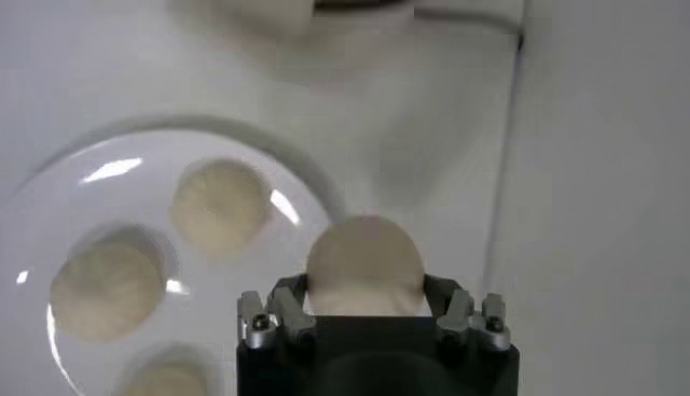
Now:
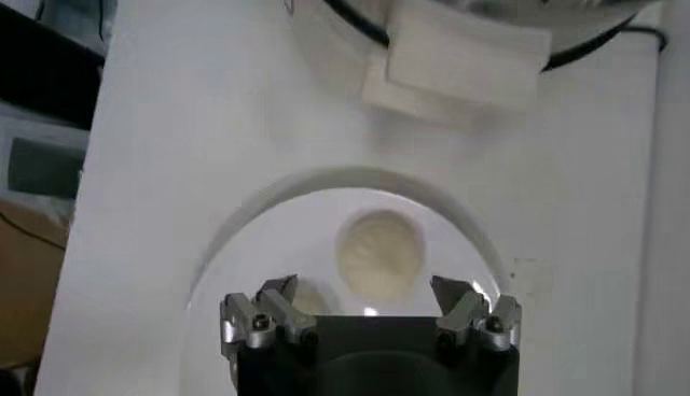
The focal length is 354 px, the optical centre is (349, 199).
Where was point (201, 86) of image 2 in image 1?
[65, 33]
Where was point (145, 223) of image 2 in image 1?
out of view
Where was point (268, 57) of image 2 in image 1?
[142, 27]
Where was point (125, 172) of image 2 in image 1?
out of view
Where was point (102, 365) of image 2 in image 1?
out of view
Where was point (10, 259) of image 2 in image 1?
out of view
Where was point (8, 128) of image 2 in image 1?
out of view
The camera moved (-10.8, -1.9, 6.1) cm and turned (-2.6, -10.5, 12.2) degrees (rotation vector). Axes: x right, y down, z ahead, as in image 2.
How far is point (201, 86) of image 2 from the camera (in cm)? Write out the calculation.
Match in image 1: (65, 33)
Lens distortion: small
Without the rotation = (65, 33) rotated by (2.6, 10.5, -12.2) degrees = (129, 86)
Parallax in x = 129 - 201 = -72 px
Pixels from centre = 129 - 349 = -220 px
Depth = (focal length * move right - pixels from centre * move ahead) / parallax = (354 * (-10.8) - (-220) * 6.1) / (-72) = (-3823.2 - (-1342)) / (-72) = -2481.2 / (-72) = 34.5 cm
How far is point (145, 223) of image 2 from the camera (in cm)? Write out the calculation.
Match in image 1: out of view, so can't triangulate
Depth ≈ 32.3 cm
